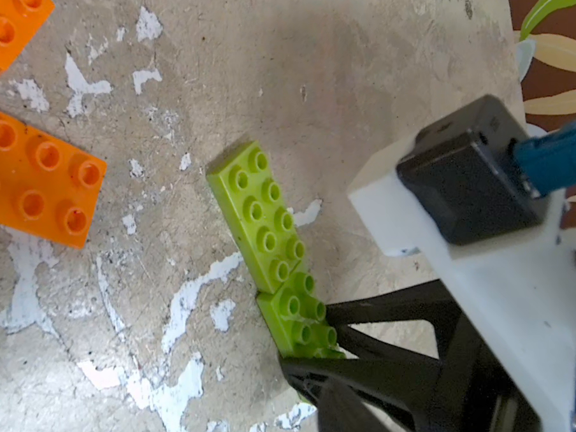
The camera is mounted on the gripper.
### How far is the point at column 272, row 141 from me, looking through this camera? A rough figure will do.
Somewhere near 0.24 m.

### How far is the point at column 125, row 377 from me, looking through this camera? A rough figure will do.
Somewhere near 0.16 m.

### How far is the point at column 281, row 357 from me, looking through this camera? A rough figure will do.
Somewhere near 0.24 m.

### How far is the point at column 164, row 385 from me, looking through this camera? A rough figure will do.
Somewhere near 0.18 m.

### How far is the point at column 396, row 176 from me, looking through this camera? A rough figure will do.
Somewhere near 0.15 m.

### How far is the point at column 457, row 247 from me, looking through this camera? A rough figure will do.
Somewhere near 0.16 m.

